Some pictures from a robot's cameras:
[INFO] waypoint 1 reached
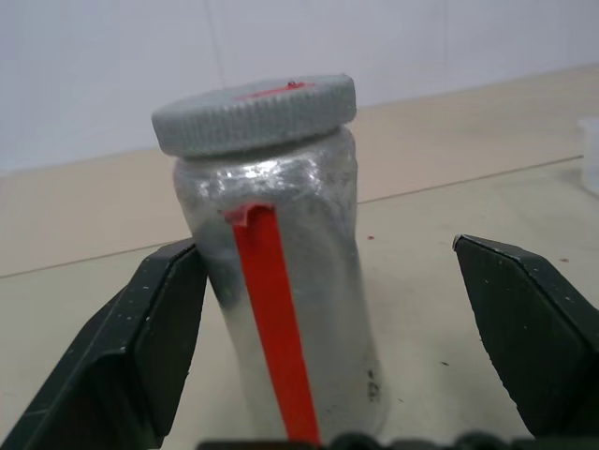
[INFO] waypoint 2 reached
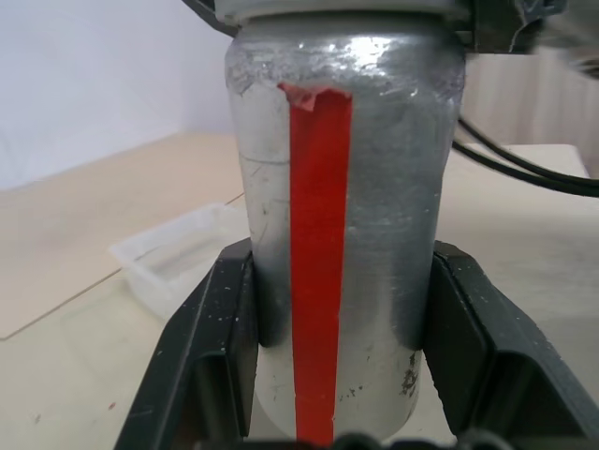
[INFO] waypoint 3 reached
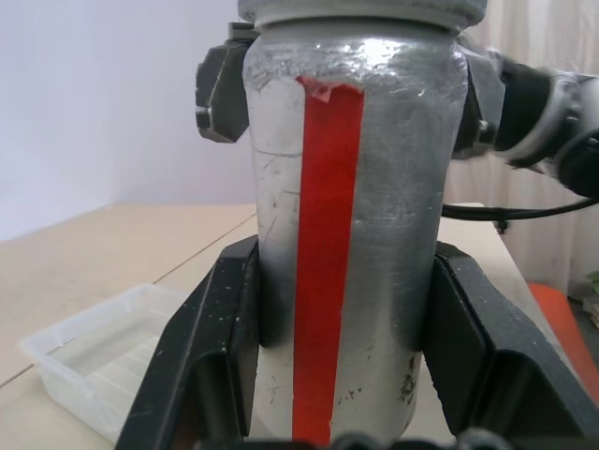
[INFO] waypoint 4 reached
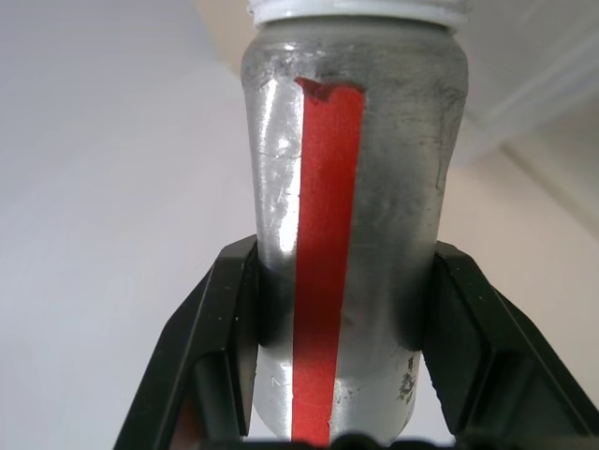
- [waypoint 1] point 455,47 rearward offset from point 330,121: 527 millimetres.
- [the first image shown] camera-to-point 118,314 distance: 63 millimetres.
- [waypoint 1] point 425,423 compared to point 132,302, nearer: Point 132,302.
